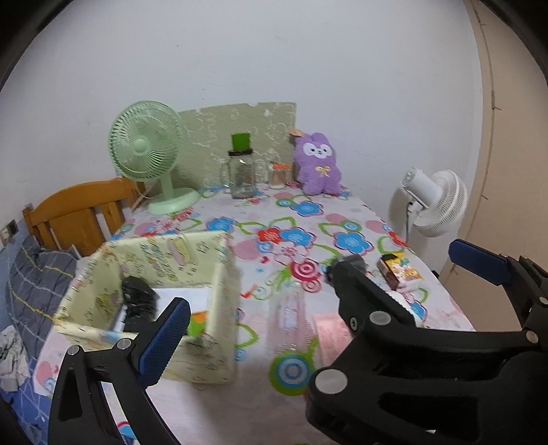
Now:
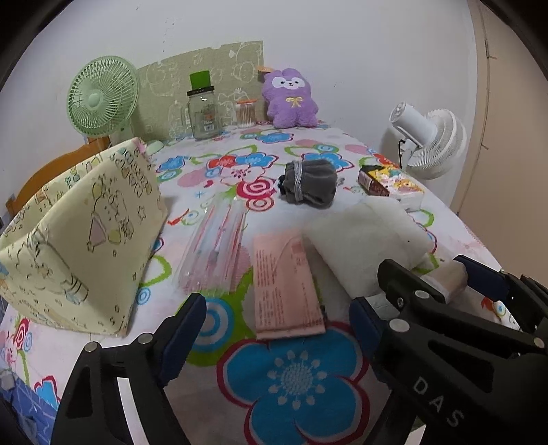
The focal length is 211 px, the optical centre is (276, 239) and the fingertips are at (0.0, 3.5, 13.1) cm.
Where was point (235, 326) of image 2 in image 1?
[311, 372]
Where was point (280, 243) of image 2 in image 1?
[332, 321]
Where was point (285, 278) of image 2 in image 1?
[339, 344]
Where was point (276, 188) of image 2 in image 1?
[320, 272]
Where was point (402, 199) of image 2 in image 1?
[407, 284]
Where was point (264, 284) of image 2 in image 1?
[326, 348]
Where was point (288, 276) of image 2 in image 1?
[340, 342]
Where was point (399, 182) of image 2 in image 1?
[407, 271]
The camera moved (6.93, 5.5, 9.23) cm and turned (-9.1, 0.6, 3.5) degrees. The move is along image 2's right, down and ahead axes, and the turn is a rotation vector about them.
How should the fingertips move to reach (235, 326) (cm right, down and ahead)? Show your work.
Same point in image 1: (311, 372)
Lens distortion: too large to triangulate
Depth by eye ≈ 12.1 cm
Right of the camera ≈ -2.5 cm
Down from the camera ≈ 5.4 cm
From the fingertips = (right, down, depth) - fingertips = (-2.5, 5.4, 12.1) - (0.0, 3.5, 13.1) = (-2.5, 1.9, -1.0) cm
Would the fingertips close on that exact spot? maybe
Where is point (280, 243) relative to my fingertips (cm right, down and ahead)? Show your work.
Same point in image 1: (332, 321)
Lens distortion: too large to triangulate
Depth by eye ≈ 16.2 cm
Right of the camera = (x - centre x) · depth / focal length = (280 - 276) · 16.2 / 211 = 0.3 cm
Down from the camera = (y - centre y) · depth / focal length = (243 - 239) · 16.2 / 211 = 0.3 cm
From the fingertips = (right, down, depth) - fingertips = (0.3, 0.3, 16.2) - (0.0, 3.5, 13.1) = (0.3, -3.2, 3.1) cm
Would the fingertips close on that exact spot? no
